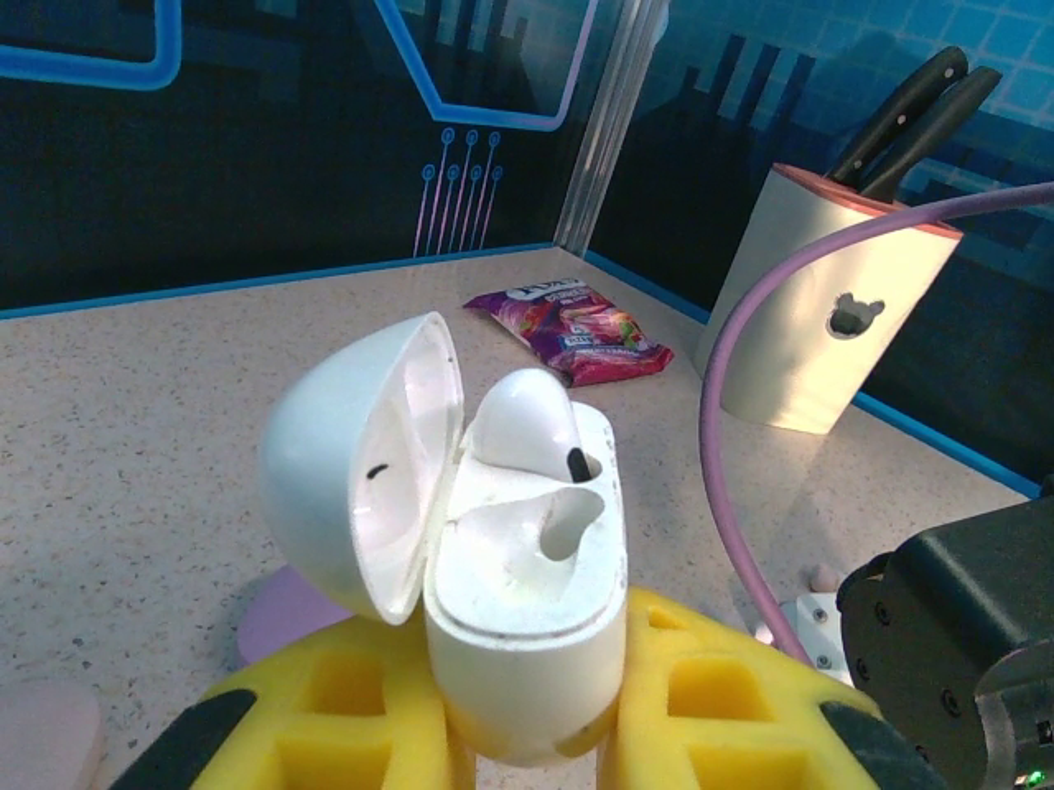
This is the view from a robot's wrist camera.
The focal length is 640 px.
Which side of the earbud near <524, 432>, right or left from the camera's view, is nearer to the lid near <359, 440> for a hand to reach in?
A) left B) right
A) left
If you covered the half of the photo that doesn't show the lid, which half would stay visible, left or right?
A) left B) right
A) left
